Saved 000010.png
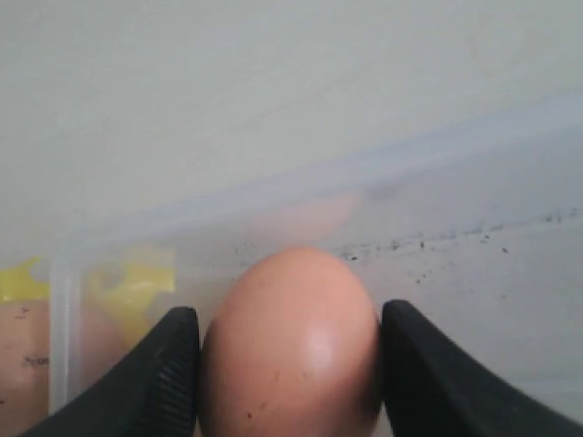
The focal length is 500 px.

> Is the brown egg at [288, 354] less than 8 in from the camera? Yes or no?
Yes.
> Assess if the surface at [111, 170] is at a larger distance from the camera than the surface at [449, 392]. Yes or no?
Yes.
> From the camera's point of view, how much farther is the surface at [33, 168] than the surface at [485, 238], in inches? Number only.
3.7
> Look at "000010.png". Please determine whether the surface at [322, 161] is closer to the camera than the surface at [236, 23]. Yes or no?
Yes.
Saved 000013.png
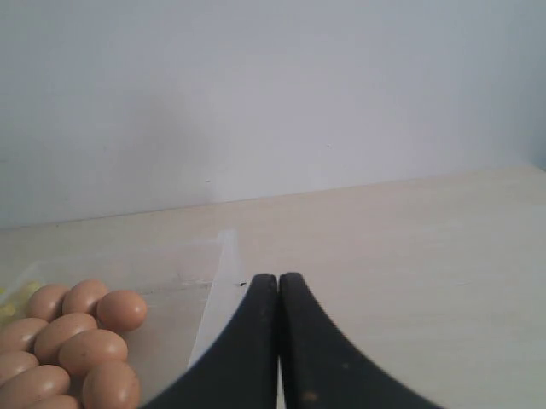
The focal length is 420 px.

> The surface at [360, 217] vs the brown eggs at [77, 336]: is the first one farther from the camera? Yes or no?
Yes.
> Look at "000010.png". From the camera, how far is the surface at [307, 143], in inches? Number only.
6.2
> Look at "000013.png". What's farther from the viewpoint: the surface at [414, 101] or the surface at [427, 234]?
surface at [414, 101]
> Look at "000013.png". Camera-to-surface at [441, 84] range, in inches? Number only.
25.3
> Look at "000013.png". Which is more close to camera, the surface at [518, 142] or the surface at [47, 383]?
surface at [47, 383]
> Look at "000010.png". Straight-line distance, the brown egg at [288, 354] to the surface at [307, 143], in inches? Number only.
3.1
